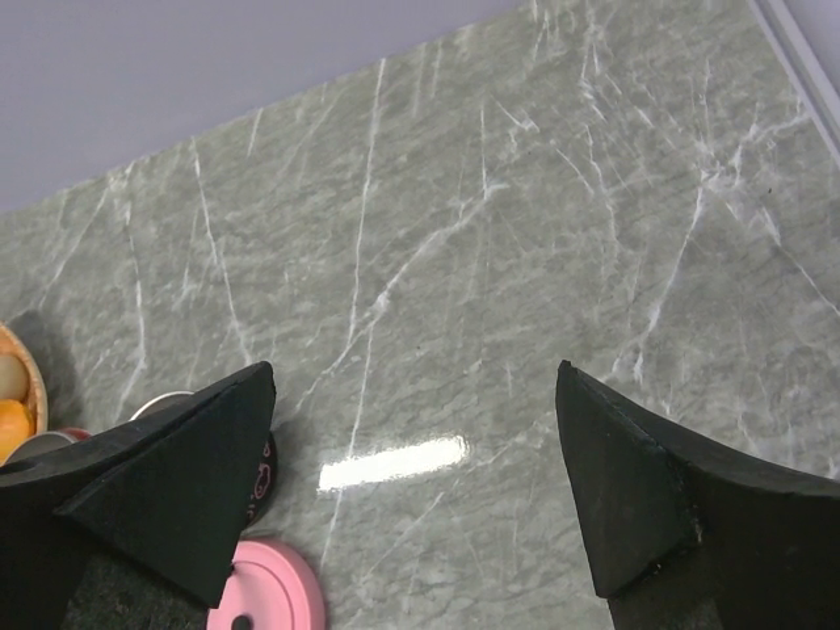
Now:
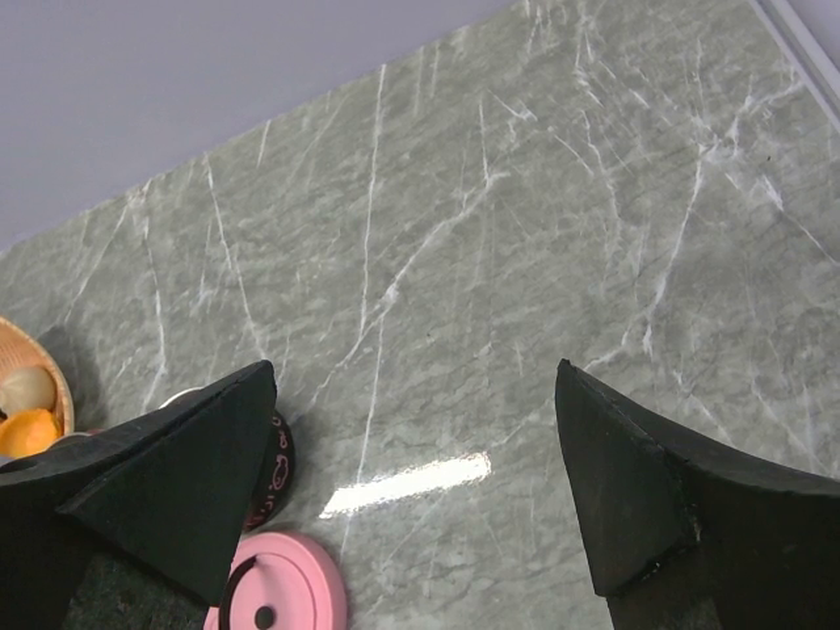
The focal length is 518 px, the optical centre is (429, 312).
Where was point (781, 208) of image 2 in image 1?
[778, 242]
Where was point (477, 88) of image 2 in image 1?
[479, 92]
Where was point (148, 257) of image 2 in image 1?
[130, 245]
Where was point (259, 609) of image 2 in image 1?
[236, 618]
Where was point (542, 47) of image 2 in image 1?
[548, 55]
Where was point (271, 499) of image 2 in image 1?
[251, 508]
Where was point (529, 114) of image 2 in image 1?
[531, 125]
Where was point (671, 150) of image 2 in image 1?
[673, 174]
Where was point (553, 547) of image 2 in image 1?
[534, 571]
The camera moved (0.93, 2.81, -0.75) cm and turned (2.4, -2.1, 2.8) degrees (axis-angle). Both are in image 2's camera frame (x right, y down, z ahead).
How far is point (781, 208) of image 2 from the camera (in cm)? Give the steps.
Same point in image 1: (778, 242)
Lens distortion: small
With the camera's turn undone = (778, 242) rotated by (-2.4, 2.1, -2.8) degrees = (801, 245)
Parallax in y = 245 - 208 = 37 px
Pixels from centre = 245 - 312 = -67 px
Depth = (focal length * move down - pixels from centre * move ahead) / parallax = (518 * 2.81 - (-67) * (-0.75)) / 37 = (1455.58 - 50.25) / 37 = 1405.33 / 37 = 38.0 cm
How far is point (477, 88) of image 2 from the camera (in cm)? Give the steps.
Same point in image 1: (479, 92)
Lens distortion: small
With the camera's turn undone = (479, 92) rotated by (-2.4, 2.1, -2.8) degrees = (487, 114)
Parallax in y = 114 - 88 = 26 px
Pixels from centre = 114 - 312 = -198 px
Depth = (focal length * move down - pixels from centre * move ahead) / parallax = (518 * 2.81 - (-198) * (-0.75)) / 26 = (1455.58 - 148.5) / 26 = 1307.08 / 26 = 50.3 cm
